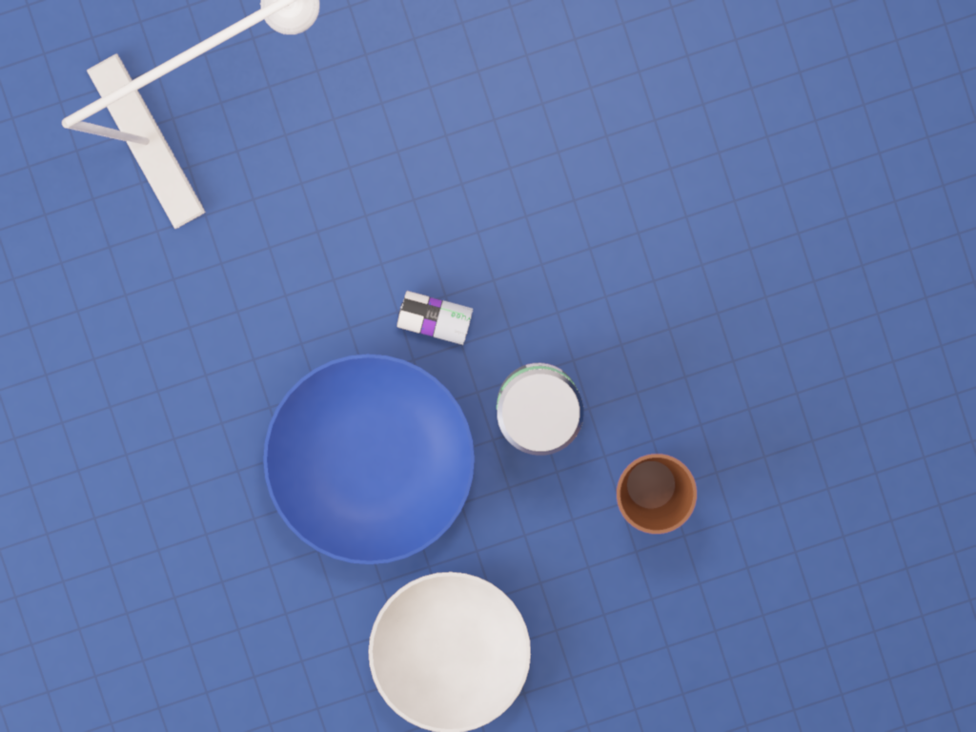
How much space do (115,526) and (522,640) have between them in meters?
0.379

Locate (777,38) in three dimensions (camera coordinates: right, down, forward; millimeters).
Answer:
(257, -291, 2388)

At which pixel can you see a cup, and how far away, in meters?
[656, 494], 2.406 meters

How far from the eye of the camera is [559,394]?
2.295 m

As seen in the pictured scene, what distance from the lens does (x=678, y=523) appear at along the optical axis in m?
2.326

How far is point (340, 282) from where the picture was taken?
240.0 centimetres

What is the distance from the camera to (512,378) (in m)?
2.309

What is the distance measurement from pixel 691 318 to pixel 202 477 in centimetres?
46.0

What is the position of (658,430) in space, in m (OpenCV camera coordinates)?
(0.152, 0.058, 2.407)

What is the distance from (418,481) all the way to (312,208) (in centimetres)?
26.2

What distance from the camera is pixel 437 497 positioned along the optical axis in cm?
239.5

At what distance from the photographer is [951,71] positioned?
2.390 m

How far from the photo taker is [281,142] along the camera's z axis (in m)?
2.394

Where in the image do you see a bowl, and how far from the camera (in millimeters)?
[368, 458], 2404 millimeters

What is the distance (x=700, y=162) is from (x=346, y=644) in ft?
1.758

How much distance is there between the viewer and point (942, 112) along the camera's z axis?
2.392 m
